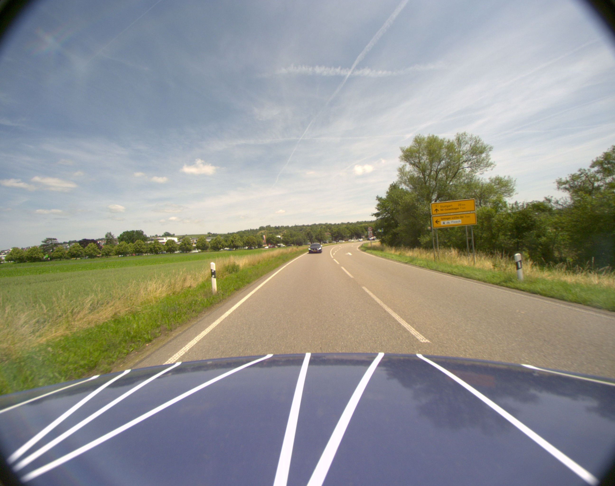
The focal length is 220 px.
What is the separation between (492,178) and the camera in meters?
28.8

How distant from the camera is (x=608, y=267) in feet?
36.8

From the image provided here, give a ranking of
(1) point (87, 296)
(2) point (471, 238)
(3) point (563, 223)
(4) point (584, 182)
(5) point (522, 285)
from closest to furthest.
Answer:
(5) point (522, 285) → (1) point (87, 296) → (3) point (563, 223) → (4) point (584, 182) → (2) point (471, 238)

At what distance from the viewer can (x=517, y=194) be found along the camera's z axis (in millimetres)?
27153

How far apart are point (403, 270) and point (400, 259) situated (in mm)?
5005

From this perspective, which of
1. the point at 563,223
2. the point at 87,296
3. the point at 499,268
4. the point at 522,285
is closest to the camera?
the point at 522,285

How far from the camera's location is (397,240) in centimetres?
4625

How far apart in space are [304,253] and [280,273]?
64.0ft

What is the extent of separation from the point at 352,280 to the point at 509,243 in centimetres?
1419

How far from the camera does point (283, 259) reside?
20.6 meters

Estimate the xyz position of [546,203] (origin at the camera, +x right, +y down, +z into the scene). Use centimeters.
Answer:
(1579, -274, 1434)

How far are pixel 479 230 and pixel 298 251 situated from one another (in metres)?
23.9

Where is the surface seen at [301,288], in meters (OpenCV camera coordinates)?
(-0.26, 1.57, 7.86)

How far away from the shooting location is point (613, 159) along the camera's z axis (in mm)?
11826

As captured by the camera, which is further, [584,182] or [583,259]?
[584,182]

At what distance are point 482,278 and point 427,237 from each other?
758 inches

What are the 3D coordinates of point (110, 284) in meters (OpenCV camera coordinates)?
(-10.11, 1.99, 11.00)

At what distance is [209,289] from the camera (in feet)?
24.0

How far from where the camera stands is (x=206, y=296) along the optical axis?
21.1 feet

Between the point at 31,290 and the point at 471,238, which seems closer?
the point at 31,290

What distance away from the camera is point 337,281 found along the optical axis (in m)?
9.24

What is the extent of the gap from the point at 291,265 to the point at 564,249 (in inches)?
666
